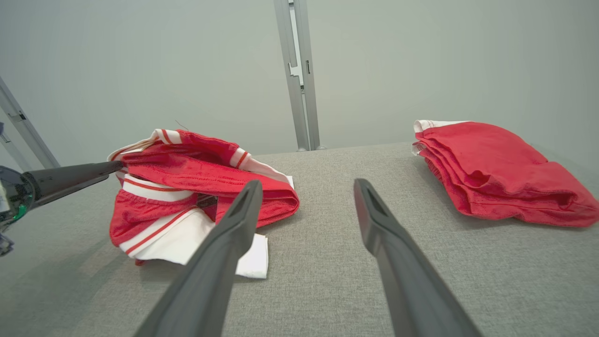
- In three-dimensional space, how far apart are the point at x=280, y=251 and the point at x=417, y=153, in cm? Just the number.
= 23.8
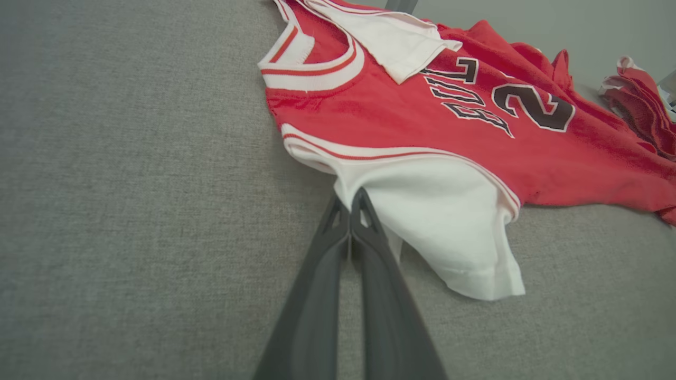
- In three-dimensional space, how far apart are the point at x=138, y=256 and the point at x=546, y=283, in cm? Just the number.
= 22.9
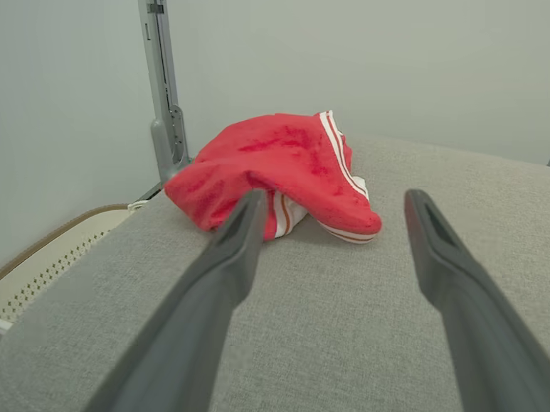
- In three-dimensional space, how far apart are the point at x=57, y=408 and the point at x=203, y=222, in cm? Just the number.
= 15.6
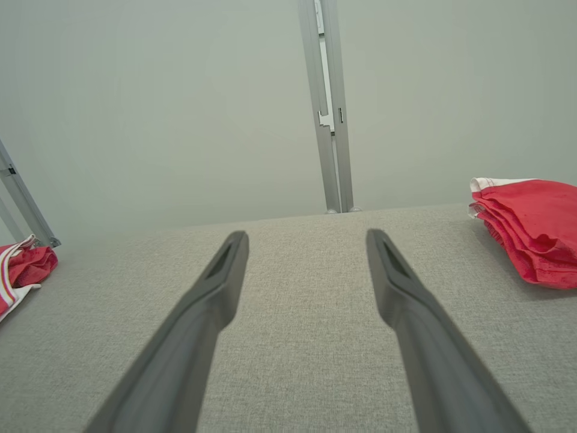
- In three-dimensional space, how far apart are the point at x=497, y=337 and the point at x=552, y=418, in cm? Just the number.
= 6.4
